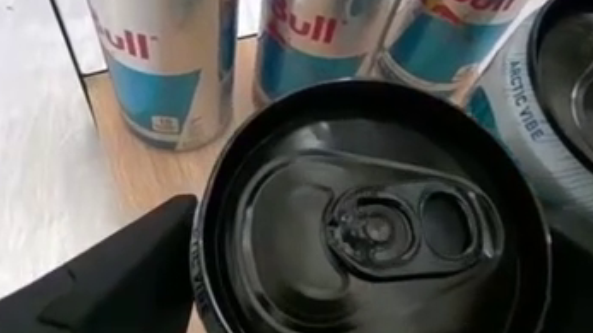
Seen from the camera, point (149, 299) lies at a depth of 7.9 cm.
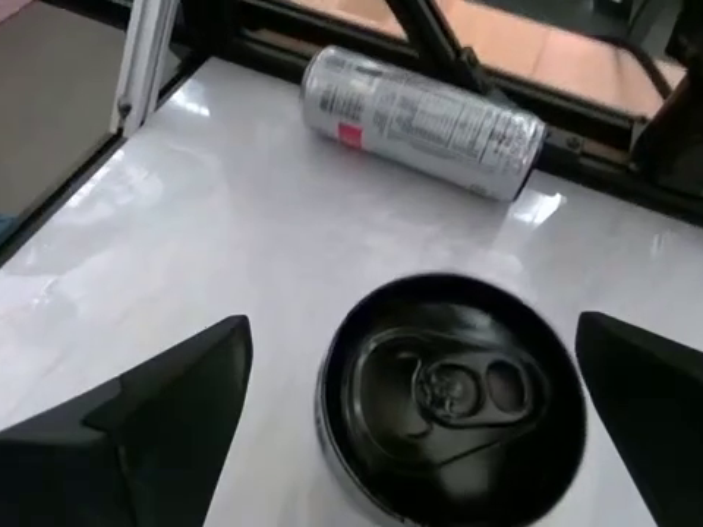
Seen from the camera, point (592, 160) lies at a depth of 32.8 cm.
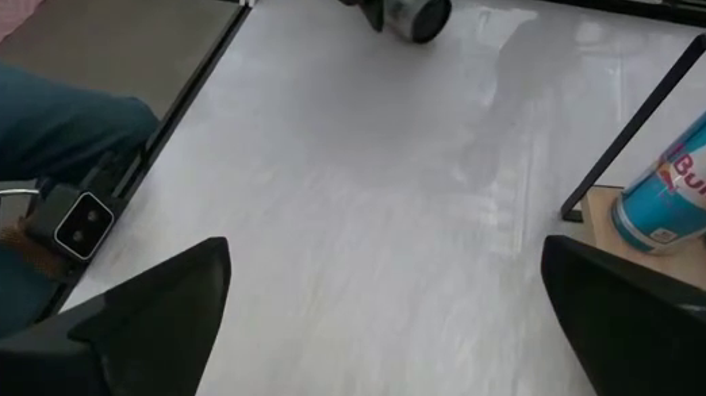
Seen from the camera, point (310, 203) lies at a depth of 38.1 cm.
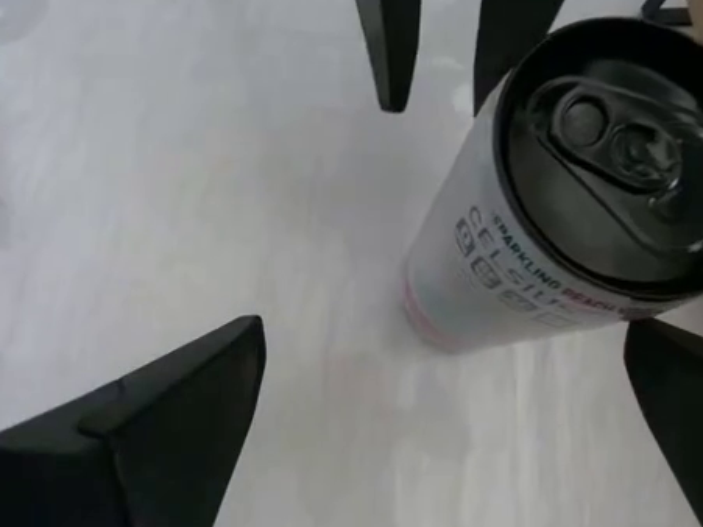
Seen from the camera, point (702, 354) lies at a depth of 8.0 cm.
